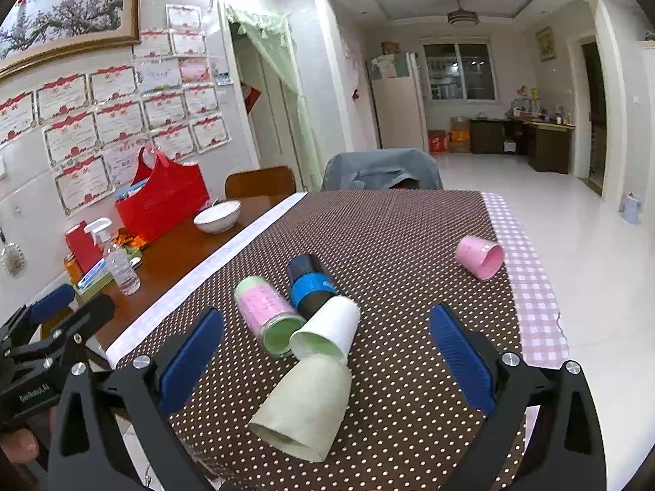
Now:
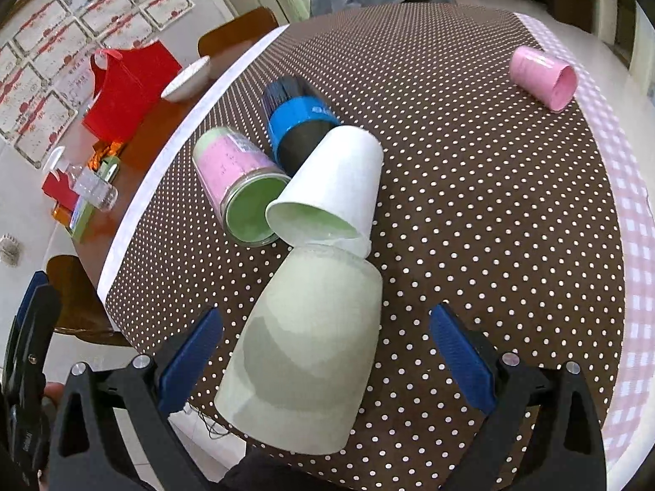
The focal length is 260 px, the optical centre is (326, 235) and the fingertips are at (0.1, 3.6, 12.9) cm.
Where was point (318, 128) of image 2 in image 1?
[323, 296]
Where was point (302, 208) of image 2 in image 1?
[312, 336]
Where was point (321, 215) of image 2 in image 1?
[321, 344]
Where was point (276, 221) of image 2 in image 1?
[294, 343]
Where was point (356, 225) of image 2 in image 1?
[341, 348]
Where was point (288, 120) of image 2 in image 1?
[306, 287]
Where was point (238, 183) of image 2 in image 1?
[274, 318]
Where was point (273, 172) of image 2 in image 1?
[295, 316]
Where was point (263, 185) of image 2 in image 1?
[289, 322]
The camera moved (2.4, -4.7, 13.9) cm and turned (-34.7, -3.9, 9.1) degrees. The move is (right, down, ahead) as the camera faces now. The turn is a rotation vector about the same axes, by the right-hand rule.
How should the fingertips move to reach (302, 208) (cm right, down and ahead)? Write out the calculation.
In image 1: (312, 336)
Lens distortion: too large to triangulate
Estimated depth ≈ 18.4 cm
Right of the camera = (x − centre x) × depth / focal length = (302 − 326) × 18.4 / 260 = -1.7 cm
Down from the camera = (y − centre y) × depth / focal length = (208 − 235) × 18.4 / 260 = -1.9 cm
Offset = (right, down, depth) − fingertips = (-1.7, -1.9, 18.4) − (0.1, 3.6, 12.9) = (-1.8, -5.5, 5.5) cm
Is that point where the fingertips would close? no
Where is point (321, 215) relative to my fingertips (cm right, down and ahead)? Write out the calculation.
In image 1: (321, 344)
Lens distortion: too large to triangulate
Estimated depth ≈ 19.1 cm
Right of the camera = (x − centre x) × depth / focal length = (321 − 326) × 19.1 / 260 = -0.4 cm
Down from the camera = (y − centre y) × depth / focal length = (215 − 235) × 19.1 / 260 = -1.5 cm
Offset = (right, down, depth) − fingertips = (-0.4, -1.5, 19.1) − (0.1, 3.6, 12.9) = (-0.5, -5.1, 6.2) cm
Is that point where the fingertips would close? no
